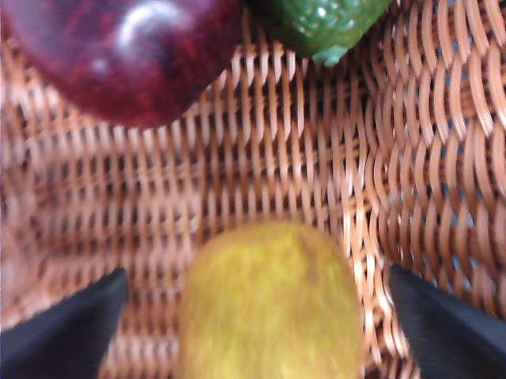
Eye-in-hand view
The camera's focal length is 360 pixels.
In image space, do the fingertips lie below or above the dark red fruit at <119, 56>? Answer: In the picture, the fingertips are below the dark red fruit at <119, 56>.
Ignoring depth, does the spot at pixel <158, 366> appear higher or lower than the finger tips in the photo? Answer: In the photo, the spot at pixel <158, 366> appears lower than the finger tips.
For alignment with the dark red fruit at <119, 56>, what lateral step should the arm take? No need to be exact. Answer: 3 cm to the left, roughly.
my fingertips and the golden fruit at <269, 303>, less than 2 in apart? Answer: yes
